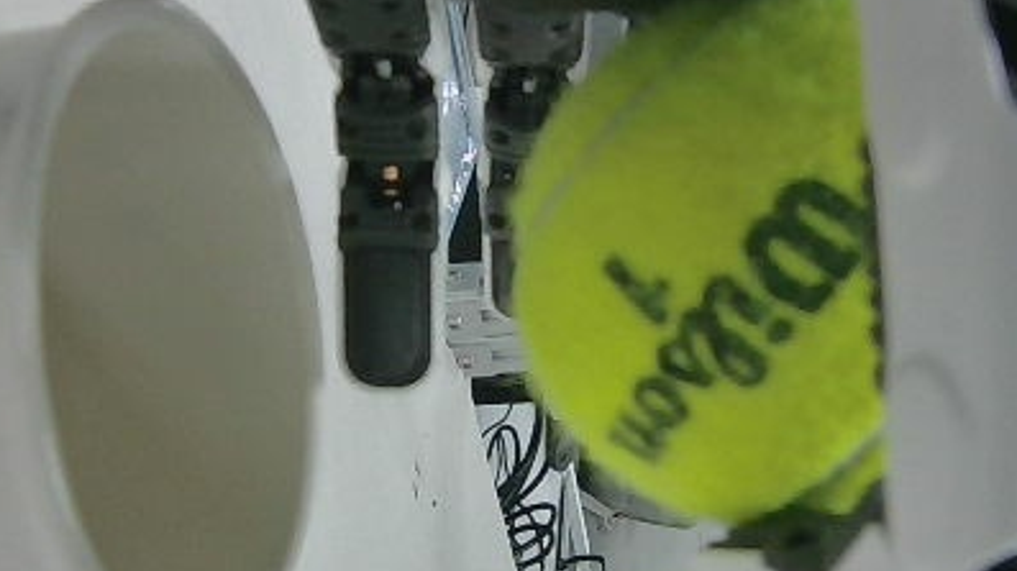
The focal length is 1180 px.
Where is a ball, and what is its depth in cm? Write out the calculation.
Position in the image: (715, 270)
Endpoints: (675, 9), (709, 520)
Apparent span = √((709 − 675)² + (520 − 9)²) = 512 px
Real span ≈ 5.1 cm
Depth = focal length × real span ÷ apparent span = 1180 × 5.1 ÷ 512 = 11.8 cm
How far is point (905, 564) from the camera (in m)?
0.086
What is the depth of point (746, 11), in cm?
10.8
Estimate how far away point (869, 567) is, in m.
0.093
